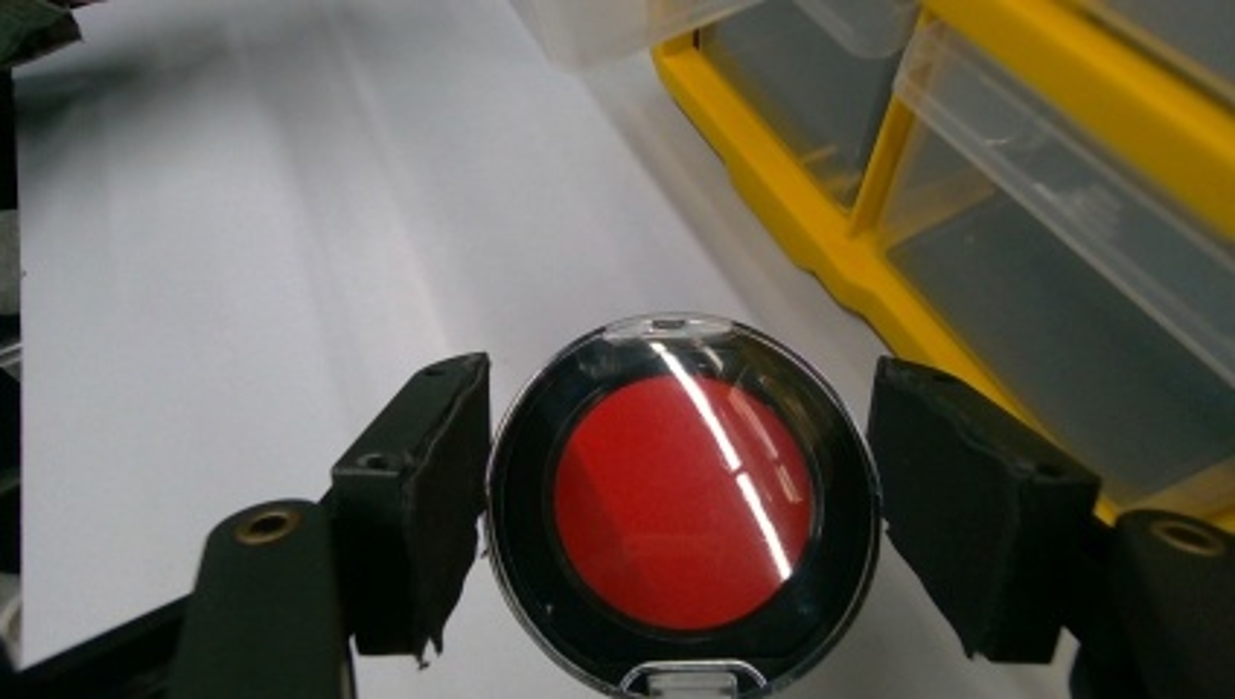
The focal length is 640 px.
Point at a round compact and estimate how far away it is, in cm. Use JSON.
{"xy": [683, 484], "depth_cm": 8.5}
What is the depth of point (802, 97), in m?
0.219
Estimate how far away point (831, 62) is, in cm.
19.9
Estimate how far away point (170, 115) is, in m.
0.322
